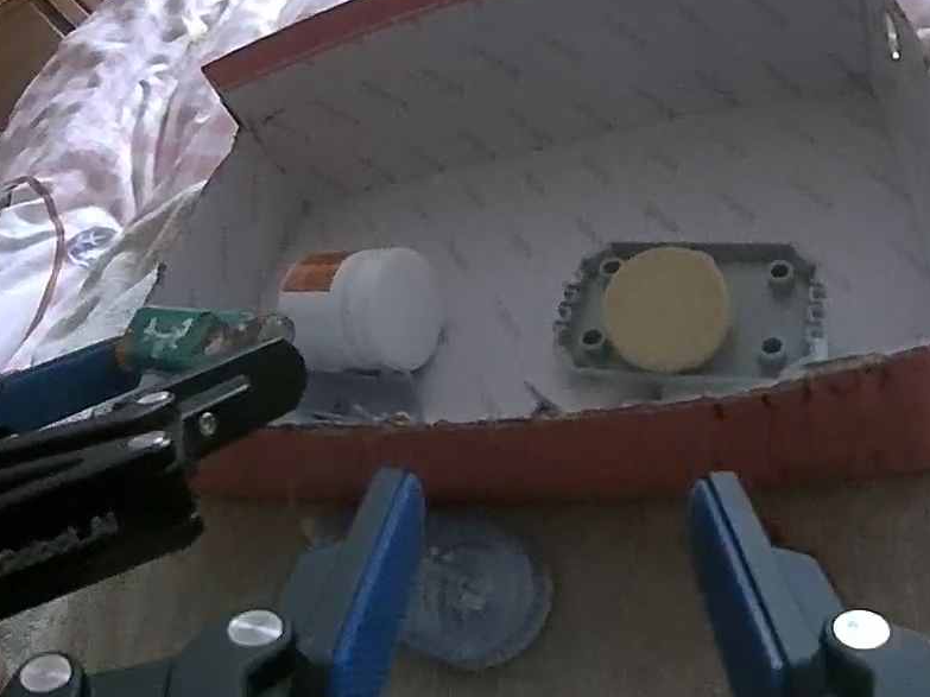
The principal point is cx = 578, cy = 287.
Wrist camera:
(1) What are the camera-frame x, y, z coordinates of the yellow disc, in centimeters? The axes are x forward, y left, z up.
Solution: (17.3, -2.7, -0.1)
